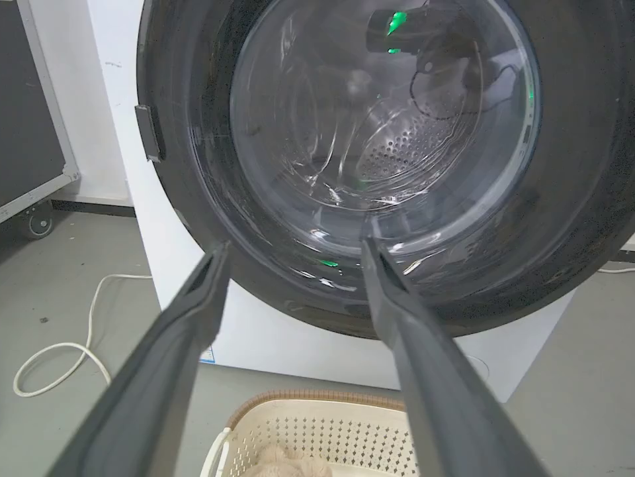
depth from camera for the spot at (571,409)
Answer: approx. 60.1cm
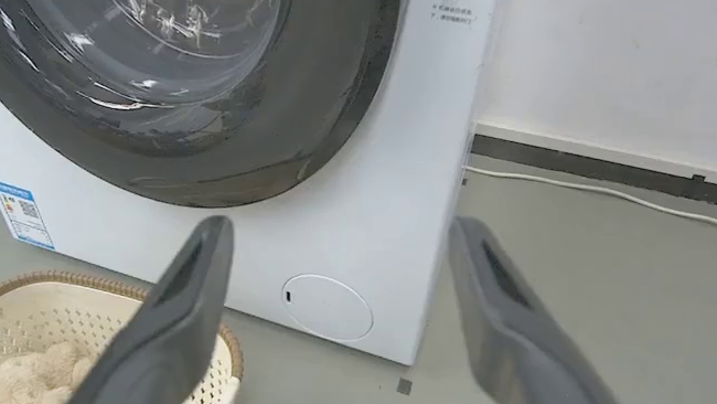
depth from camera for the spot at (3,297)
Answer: approx. 55.2cm
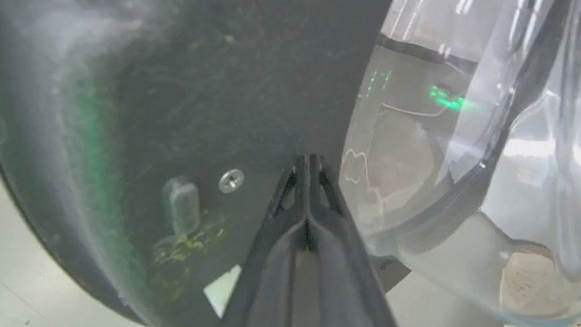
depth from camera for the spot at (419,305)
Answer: approx. 56.5cm
